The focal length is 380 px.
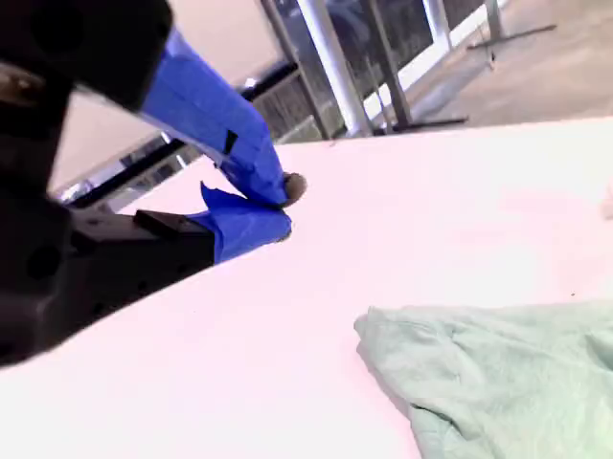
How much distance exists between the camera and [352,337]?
223 mm

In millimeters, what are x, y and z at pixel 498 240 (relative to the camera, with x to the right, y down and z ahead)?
(112, 4, 223)

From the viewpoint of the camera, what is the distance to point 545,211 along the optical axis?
22.1cm

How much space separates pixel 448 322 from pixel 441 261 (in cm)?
4.9

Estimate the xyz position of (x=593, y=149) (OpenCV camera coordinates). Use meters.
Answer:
(0.178, -0.053, 0.234)

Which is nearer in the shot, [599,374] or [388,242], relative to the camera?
[599,374]

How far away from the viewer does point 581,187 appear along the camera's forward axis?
0.721ft

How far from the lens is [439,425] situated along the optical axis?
0.547ft

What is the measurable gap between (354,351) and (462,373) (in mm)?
61

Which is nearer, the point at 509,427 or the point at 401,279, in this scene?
the point at 509,427

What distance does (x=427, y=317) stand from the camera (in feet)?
0.654

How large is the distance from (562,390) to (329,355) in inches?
4.55

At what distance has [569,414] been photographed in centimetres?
14.6

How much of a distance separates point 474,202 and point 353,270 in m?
0.094

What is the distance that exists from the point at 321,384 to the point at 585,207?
0.585 feet

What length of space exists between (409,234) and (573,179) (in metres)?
0.103

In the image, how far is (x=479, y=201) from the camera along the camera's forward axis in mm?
253

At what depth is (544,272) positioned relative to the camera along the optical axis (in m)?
0.195

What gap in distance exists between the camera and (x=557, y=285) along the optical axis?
187mm

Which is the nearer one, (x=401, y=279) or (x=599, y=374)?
(x=599, y=374)

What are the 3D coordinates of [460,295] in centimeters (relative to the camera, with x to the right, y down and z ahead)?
(8.4, 3.4, 20.9)
